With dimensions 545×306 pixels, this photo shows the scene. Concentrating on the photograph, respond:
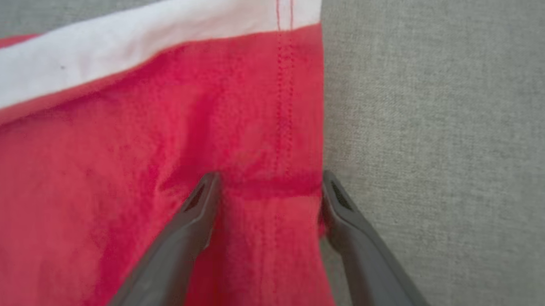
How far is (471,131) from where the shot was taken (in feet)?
0.317

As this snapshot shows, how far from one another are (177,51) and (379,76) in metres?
0.092

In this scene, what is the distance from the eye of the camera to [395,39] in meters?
0.110

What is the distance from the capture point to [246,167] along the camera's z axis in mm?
102

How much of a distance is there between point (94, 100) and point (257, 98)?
0.260 feet

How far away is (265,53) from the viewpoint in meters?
0.112

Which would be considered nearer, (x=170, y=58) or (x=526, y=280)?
(x=526, y=280)

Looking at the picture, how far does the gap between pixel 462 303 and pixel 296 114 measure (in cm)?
9.7

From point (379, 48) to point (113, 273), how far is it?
0.150m

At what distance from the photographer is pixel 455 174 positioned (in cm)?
9.3

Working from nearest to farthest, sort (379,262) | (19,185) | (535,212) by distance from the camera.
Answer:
(379,262) → (535,212) → (19,185)

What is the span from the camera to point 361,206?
0.313ft

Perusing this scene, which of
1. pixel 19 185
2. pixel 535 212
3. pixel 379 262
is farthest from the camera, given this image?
pixel 19 185

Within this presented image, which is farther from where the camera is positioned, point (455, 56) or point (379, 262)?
point (455, 56)

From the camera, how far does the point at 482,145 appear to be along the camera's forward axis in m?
0.095

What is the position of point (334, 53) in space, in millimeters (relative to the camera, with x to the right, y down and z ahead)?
(28, -45, 112)

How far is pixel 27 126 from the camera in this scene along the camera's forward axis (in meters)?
0.112

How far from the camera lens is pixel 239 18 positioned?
11.3 centimetres

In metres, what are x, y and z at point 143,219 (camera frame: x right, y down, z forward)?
(-0.055, 0.029, 0.104)

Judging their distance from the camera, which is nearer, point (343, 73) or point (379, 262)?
point (379, 262)

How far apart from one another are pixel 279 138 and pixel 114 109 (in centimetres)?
8.0

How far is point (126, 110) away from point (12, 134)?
53 mm

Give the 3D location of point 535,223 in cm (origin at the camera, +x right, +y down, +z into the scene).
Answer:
(10.1, 2.7, 8.6)
